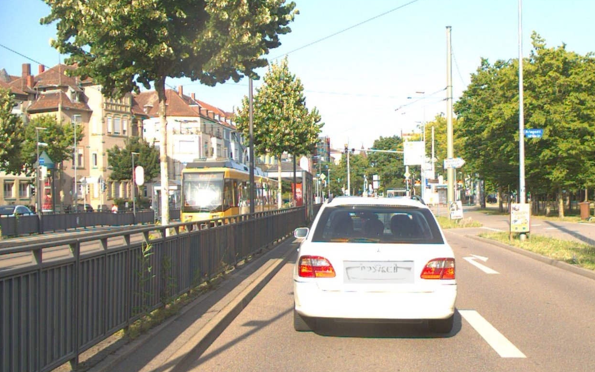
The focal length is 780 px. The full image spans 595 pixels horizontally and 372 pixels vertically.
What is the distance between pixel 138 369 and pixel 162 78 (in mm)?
6215

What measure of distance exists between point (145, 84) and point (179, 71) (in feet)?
2.57

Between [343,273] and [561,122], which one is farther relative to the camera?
[561,122]

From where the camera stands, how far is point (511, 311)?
1022 centimetres

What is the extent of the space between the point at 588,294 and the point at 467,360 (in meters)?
5.38

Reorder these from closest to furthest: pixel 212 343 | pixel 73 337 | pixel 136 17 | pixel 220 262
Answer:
pixel 73 337 → pixel 212 343 → pixel 136 17 → pixel 220 262

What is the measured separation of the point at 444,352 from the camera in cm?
743

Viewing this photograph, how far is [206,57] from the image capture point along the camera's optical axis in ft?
38.3

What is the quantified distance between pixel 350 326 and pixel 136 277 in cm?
247

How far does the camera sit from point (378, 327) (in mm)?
8803

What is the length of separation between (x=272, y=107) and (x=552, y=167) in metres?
23.8

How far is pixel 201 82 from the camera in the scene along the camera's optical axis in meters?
12.1

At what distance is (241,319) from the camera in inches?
380

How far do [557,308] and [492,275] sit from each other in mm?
4194

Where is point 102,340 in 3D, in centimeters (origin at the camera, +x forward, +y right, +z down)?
(662, -163, 123)

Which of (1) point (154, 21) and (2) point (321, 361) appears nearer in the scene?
(2) point (321, 361)

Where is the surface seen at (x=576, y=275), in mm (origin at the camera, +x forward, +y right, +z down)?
(14755, 5437, 1652)

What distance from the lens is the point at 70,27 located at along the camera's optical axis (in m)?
11.6

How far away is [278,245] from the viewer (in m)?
22.1

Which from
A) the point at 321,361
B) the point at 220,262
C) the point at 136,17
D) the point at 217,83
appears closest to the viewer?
the point at 321,361

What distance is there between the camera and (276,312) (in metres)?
10.2

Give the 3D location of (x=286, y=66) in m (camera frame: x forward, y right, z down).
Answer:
(29.61, -0.39, -4.34)

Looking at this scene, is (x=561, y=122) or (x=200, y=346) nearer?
(x=200, y=346)
